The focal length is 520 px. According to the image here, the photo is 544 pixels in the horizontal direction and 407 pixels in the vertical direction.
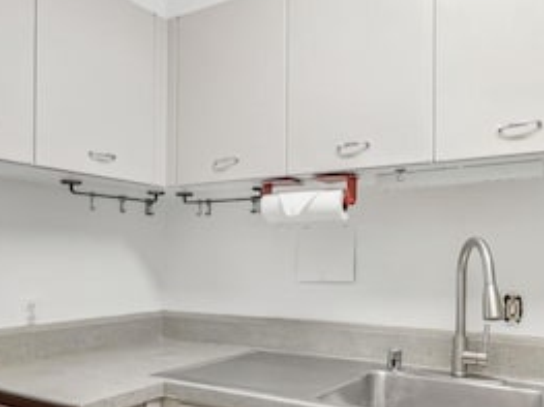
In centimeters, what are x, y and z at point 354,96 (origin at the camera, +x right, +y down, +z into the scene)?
(25, -31, 159)

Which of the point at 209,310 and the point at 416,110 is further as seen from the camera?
the point at 209,310

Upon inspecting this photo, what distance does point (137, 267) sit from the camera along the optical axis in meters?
2.29

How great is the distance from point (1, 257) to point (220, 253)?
84 centimetres

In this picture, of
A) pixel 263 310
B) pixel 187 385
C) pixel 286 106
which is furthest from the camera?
pixel 263 310

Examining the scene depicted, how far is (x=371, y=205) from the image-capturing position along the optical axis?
6.27ft

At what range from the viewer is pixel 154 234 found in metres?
2.39

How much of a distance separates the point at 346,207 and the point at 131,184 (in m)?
0.79

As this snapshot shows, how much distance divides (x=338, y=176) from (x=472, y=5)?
595 mm

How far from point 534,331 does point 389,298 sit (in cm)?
48

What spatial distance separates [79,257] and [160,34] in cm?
90

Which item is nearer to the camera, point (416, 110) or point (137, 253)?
point (416, 110)

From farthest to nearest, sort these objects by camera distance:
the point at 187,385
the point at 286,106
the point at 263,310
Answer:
the point at 263,310, the point at 286,106, the point at 187,385

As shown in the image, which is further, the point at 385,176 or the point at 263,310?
the point at 263,310

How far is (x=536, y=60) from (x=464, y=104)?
0.63ft

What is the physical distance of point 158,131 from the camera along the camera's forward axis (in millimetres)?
1967

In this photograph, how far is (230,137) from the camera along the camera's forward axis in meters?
1.83

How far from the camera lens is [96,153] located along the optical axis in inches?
67.9

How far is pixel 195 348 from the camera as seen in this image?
2073mm

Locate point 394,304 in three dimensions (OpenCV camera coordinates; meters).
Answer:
(0.44, 0.37, 1.82)

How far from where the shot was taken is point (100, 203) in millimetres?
2154

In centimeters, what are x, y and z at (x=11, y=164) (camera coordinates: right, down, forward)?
(-74, -10, 153)

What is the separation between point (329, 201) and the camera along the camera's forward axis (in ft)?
5.40
